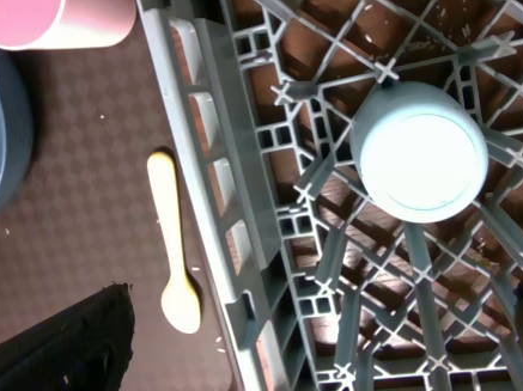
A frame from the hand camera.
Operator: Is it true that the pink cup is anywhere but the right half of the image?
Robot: yes
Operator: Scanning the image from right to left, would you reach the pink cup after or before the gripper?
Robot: after
